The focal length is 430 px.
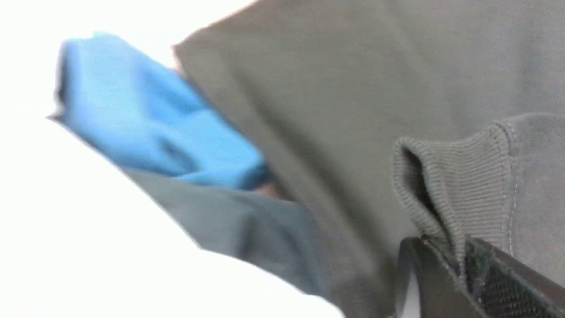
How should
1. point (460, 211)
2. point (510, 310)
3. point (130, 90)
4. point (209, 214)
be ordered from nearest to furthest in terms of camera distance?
point (510, 310) < point (460, 211) < point (209, 214) < point (130, 90)

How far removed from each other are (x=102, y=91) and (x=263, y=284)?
0.361 feet

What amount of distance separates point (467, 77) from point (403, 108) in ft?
0.113

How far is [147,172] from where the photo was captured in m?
0.167

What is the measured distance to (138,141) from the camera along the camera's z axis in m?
0.184

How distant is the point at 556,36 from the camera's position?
0.212 metres

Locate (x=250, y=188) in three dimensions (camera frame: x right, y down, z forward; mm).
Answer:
(-14, 13, 191)

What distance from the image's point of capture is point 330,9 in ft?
0.804

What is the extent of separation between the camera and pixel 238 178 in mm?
181

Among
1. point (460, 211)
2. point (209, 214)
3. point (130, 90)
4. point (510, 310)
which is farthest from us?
point (130, 90)

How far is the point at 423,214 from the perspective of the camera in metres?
0.119

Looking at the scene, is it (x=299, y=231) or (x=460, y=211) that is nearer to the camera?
(x=460, y=211)

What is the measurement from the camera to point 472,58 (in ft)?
0.726

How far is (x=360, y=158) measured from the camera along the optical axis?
230 mm

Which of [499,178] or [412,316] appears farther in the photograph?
[499,178]

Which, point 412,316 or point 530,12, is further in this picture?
point 530,12

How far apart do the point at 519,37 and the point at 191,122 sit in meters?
0.168

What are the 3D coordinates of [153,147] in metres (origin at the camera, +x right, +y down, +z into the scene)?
(-0.056, -0.005, 0.185)

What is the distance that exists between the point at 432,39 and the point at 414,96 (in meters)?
0.032

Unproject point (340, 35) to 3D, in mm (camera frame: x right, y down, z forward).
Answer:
(33, -70, 242)

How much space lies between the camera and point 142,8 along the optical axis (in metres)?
0.280

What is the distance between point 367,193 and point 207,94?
11.2 cm

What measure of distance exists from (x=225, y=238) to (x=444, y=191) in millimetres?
83
